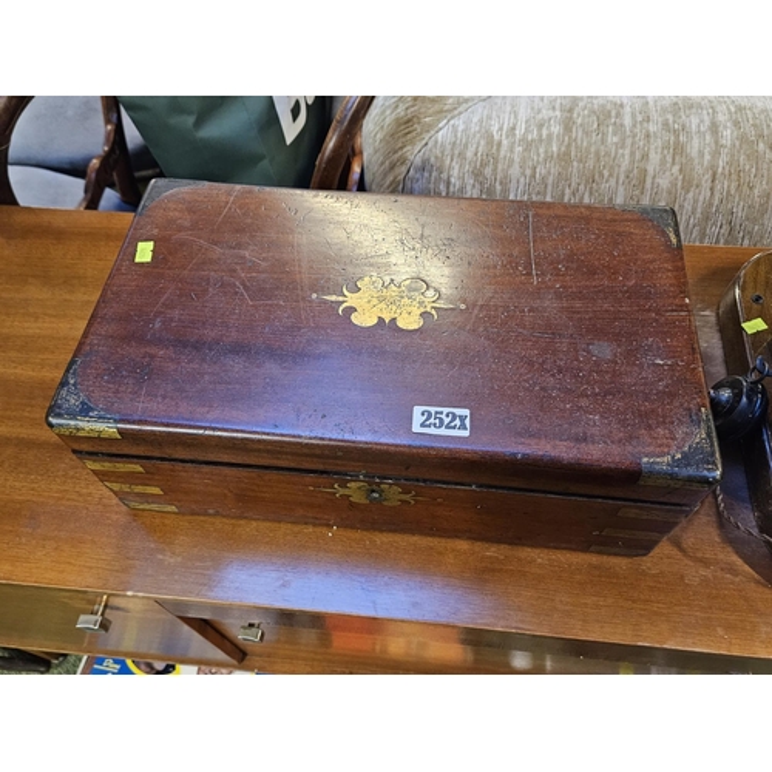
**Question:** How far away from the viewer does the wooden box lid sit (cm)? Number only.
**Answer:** 71.8

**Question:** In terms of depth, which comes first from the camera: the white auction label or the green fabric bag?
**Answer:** white auction label

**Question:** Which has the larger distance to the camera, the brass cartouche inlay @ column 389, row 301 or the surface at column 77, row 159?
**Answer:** surface at column 77, row 159

